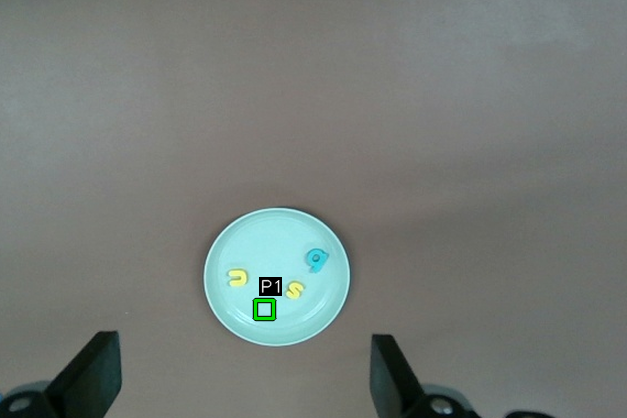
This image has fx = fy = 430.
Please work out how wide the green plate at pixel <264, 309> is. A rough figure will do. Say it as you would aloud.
twenty centimetres

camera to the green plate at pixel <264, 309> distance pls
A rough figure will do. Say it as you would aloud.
sixty centimetres

